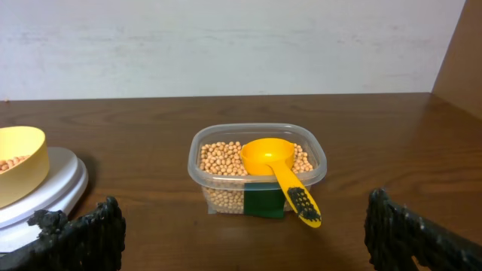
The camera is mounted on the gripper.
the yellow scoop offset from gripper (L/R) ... 37 mm to the right
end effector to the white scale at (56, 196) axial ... 156 mm
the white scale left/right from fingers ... 217 mm to the left
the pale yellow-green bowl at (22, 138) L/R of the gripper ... Left
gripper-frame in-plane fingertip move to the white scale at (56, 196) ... 217 mm to the left; 114 mm down
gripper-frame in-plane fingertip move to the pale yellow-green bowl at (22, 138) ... 288 mm to the left; 68 mm down
